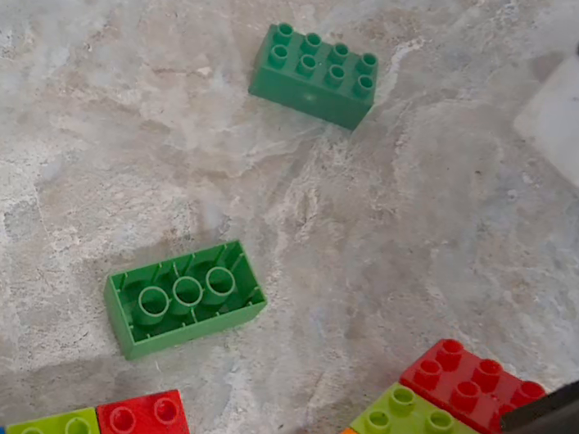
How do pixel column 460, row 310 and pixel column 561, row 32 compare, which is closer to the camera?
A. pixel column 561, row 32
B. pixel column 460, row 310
B
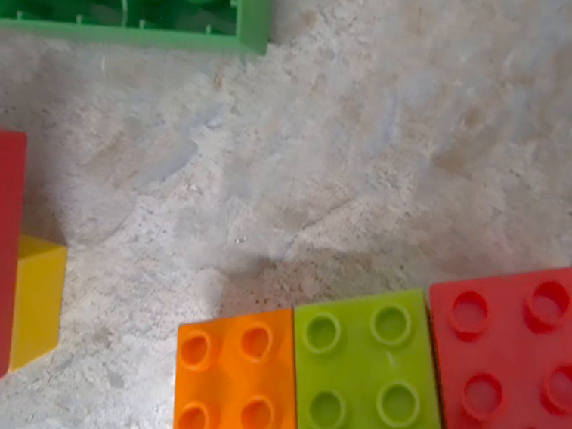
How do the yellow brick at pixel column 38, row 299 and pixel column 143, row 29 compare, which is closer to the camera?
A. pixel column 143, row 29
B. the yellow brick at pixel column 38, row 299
A
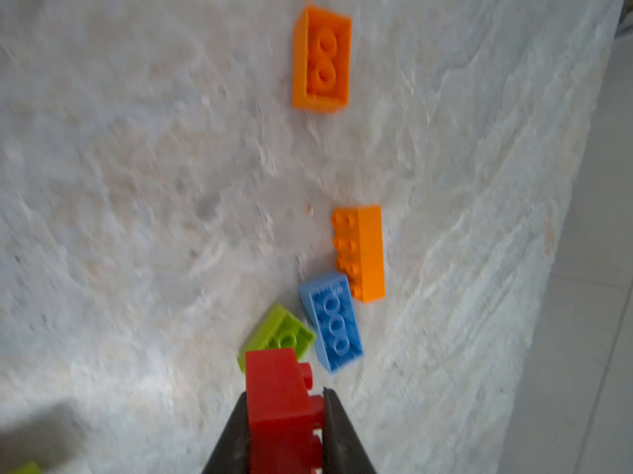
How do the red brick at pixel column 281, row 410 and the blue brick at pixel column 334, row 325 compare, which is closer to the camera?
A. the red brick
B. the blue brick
A
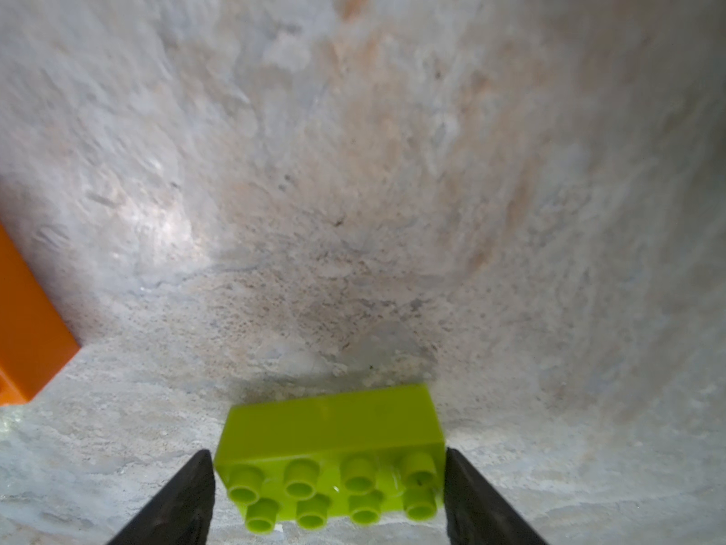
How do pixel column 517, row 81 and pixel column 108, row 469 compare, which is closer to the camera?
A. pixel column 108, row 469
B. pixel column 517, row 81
B
